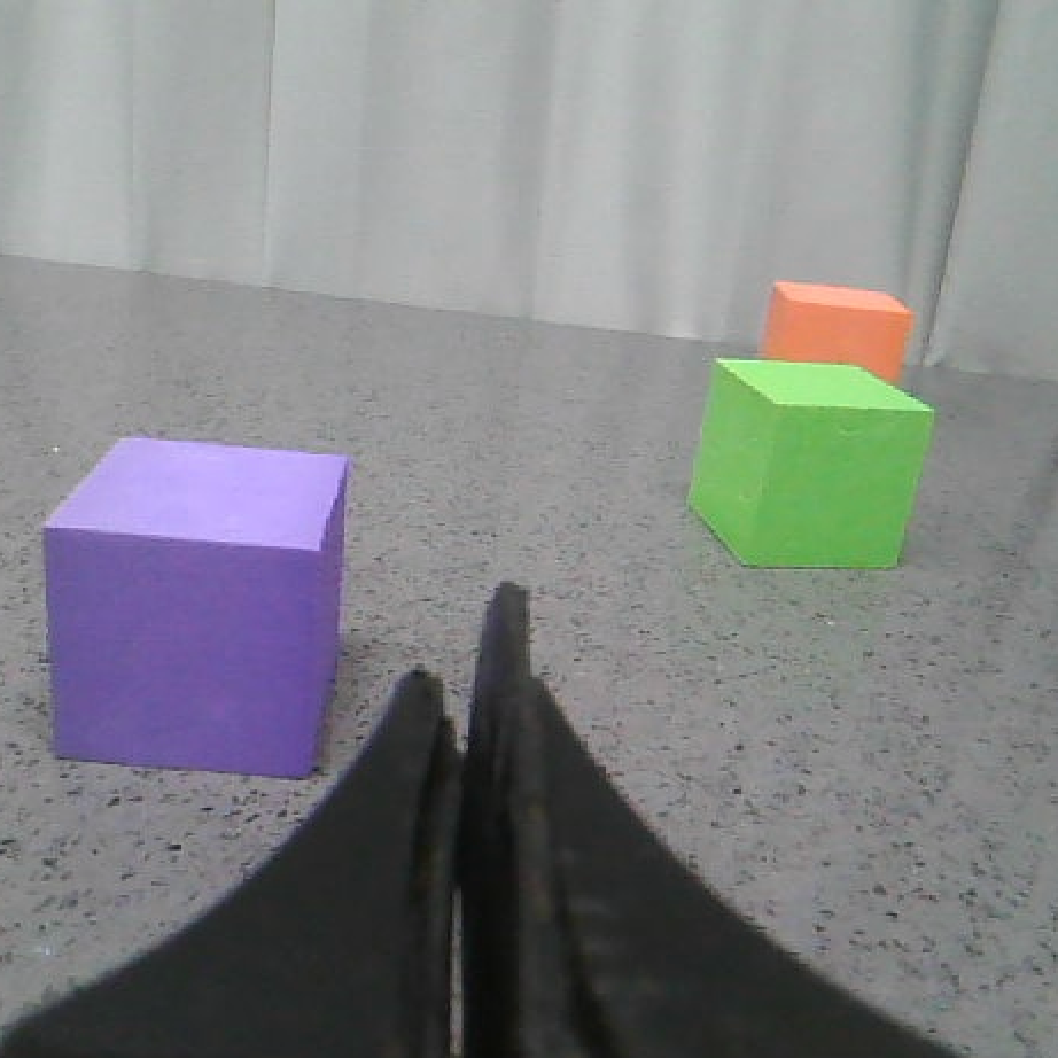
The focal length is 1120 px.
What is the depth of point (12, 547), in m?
0.36
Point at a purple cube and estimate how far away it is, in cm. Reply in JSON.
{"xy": [196, 602], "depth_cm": 24.6}
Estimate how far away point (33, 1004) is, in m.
0.20
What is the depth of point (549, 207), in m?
0.73
